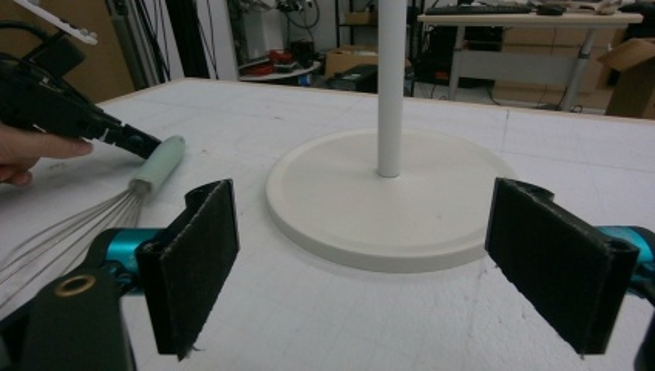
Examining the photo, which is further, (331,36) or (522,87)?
(331,36)

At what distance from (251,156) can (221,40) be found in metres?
2.252

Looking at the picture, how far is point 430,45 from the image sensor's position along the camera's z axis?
272.6 cm

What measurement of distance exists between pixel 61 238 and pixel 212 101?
1.132 ft

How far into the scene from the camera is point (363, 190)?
0.872 ft

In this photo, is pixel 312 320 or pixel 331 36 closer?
pixel 312 320

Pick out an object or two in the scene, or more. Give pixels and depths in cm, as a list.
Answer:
- whisk handle (158, 170): 30.6 cm

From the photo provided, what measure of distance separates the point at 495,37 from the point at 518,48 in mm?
317

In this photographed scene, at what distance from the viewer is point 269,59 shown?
119.03 inches

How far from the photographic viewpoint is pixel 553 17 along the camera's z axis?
1.241m

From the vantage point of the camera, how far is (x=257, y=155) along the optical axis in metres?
0.361

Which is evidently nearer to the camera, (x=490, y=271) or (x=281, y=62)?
(x=490, y=271)

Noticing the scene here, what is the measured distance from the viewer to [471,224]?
0.222m

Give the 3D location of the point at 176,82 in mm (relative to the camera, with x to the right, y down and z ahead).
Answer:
(-303, -206, 672)

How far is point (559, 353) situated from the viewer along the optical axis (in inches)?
6.21

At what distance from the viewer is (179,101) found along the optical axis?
1.827 ft

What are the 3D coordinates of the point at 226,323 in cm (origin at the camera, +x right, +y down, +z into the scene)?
(-5.5, 7.5, 18.0)

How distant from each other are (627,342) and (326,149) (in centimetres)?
25.3
